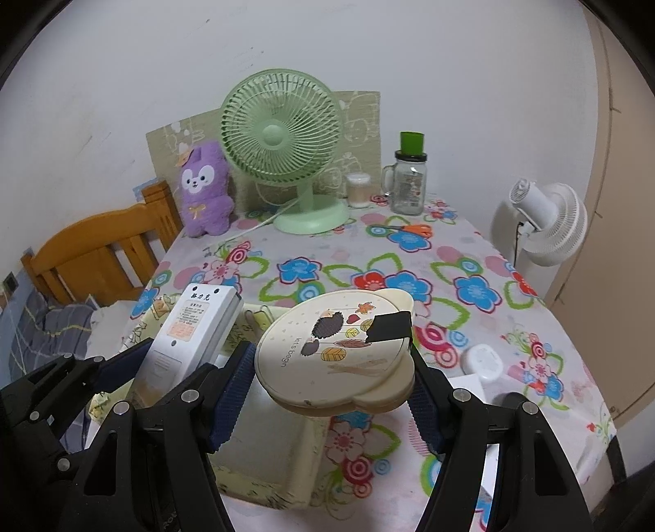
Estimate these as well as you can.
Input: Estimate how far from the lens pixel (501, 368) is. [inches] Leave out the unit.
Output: 8.6
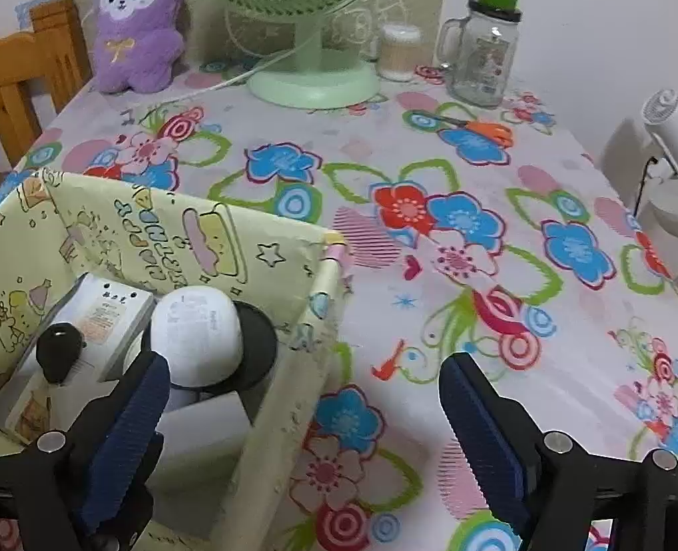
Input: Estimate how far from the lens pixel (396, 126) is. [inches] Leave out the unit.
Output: 17.2
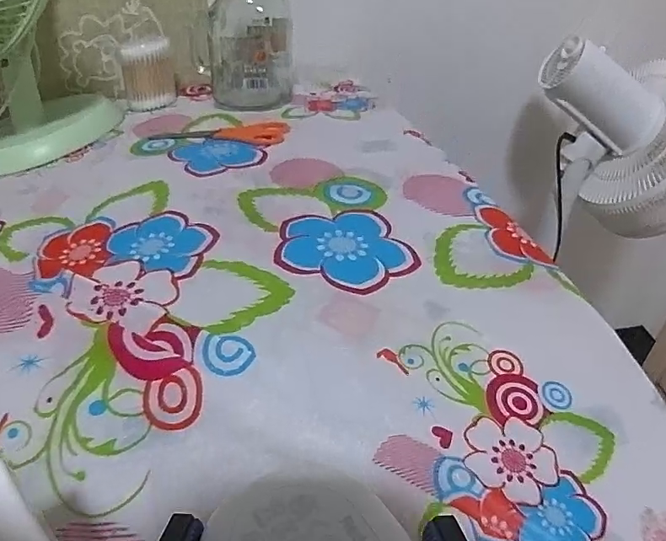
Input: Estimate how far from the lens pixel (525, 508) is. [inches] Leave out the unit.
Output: 6.7
